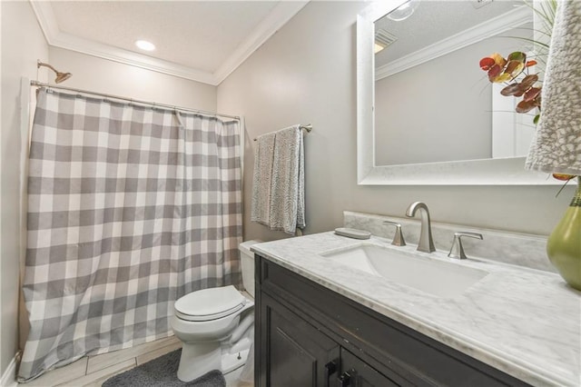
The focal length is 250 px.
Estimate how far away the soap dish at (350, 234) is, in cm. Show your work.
Endpoints: (334, 230), (371, 236)
Real span: about 16.5 cm
Span in pixels = sqrt((371 - 334)^2 + (236 - 230)^2) = 37 px
Distance from the camera = focal length * real span / span in pixels = 250 * 16.5 / 37 = 111.5 cm
